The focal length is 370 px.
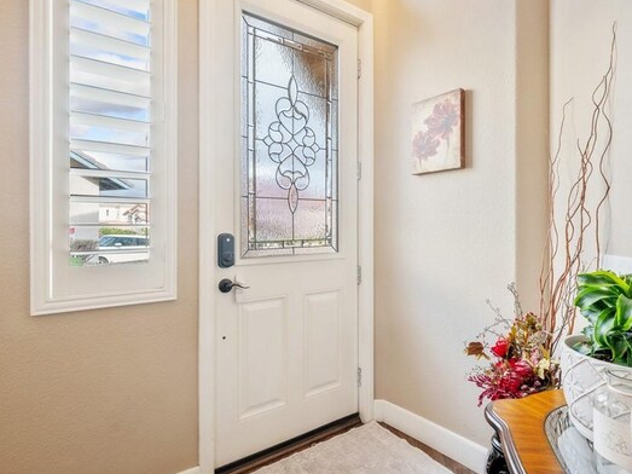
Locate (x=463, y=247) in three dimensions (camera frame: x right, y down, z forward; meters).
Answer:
(0.71, 0.05, 1.76)

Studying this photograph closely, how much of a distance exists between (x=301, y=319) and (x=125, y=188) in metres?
1.06

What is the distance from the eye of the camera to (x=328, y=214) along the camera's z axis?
2078 mm

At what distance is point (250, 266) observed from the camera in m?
1.82

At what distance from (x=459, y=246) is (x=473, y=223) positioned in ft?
0.43

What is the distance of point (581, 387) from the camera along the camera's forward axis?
74cm

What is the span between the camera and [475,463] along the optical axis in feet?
5.60

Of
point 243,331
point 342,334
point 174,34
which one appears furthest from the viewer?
point 342,334

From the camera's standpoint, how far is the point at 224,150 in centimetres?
172

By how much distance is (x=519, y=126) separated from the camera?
1.56m

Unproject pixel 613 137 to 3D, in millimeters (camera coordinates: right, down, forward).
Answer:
(1115, -374, 1348)

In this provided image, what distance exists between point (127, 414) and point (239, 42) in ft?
5.49

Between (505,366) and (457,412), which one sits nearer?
(505,366)

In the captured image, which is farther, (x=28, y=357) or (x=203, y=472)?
(x=203, y=472)

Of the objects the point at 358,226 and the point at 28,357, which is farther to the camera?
the point at 358,226

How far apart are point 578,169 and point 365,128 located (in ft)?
3.59

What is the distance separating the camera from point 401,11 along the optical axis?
2036mm

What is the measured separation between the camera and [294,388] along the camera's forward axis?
6.47ft

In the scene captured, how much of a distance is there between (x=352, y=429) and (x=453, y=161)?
1543 mm

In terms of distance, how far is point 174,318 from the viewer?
5.21 ft

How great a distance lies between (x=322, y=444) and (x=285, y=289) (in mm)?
823

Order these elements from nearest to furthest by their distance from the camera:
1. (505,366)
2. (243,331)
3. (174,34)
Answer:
(505,366) → (174,34) → (243,331)

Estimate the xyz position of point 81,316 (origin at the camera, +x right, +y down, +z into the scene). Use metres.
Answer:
(-0.85, 0.29, 1.40)
